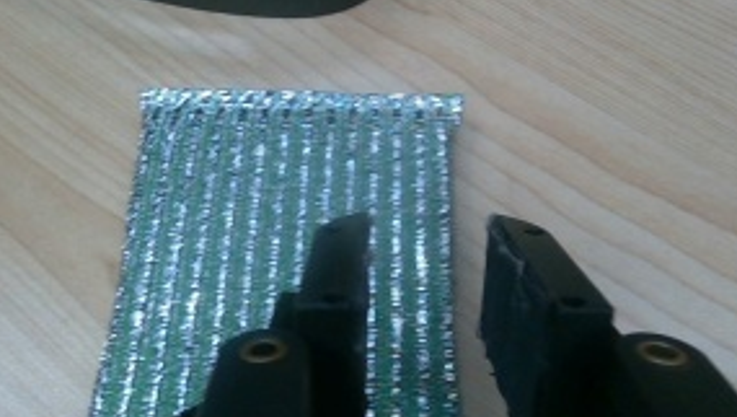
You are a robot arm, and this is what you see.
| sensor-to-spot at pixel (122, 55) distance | 18.6 centimeters |
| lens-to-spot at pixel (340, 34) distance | 19.1 centimeters |
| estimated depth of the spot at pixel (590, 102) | 18.1 centimeters |
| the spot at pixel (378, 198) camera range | 15.8 centimeters |
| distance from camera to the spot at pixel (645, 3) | 20.0 centimeters |
